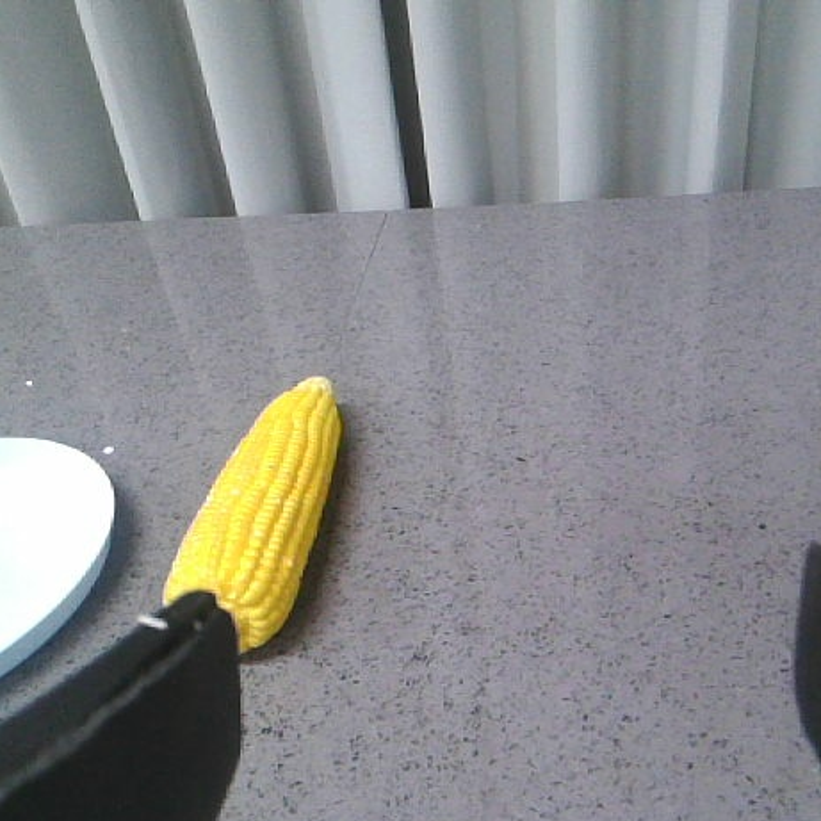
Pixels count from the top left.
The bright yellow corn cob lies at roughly 36 cm from the camera.
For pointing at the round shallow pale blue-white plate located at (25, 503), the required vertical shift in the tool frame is down.
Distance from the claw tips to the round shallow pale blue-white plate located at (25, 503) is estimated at 41 cm.
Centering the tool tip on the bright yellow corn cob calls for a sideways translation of 11 cm to the left.
